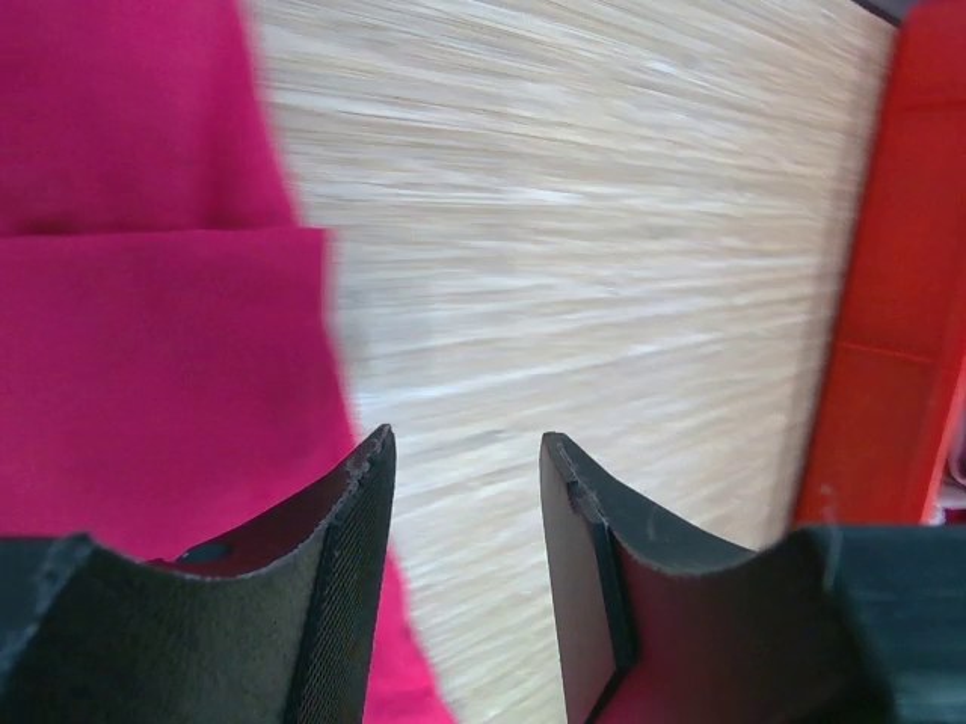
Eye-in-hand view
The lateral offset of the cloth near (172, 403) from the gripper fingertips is 70 mm left.
